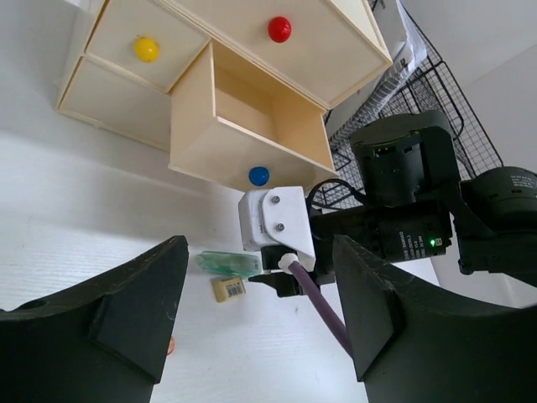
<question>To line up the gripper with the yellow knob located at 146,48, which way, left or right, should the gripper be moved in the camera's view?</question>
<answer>left</answer>
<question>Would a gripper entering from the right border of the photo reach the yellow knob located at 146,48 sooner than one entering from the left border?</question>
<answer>no</answer>
